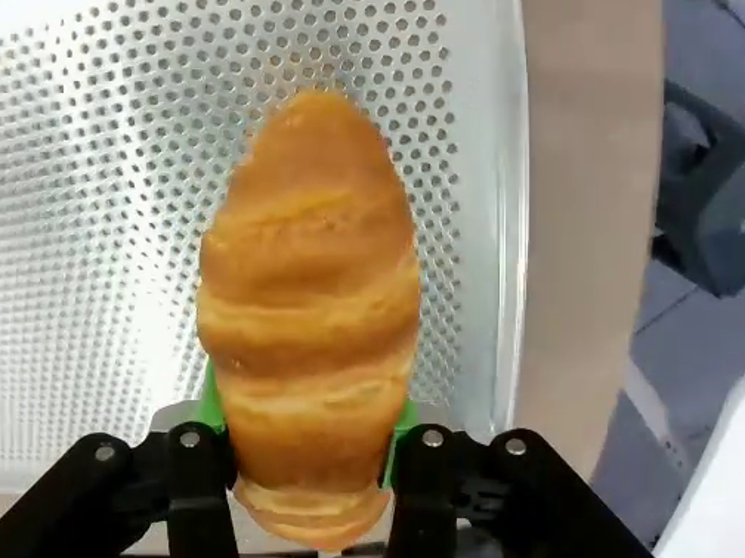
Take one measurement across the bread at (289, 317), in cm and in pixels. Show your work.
Actual size ≈ 4.6 cm
Edge pixels: (198, 313), (419, 323)
Size in the image = sqrt((419 - 198)^2 + (323 - 313)^2) = 221 px
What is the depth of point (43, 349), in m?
0.270
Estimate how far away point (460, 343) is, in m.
0.271
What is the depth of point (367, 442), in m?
0.104
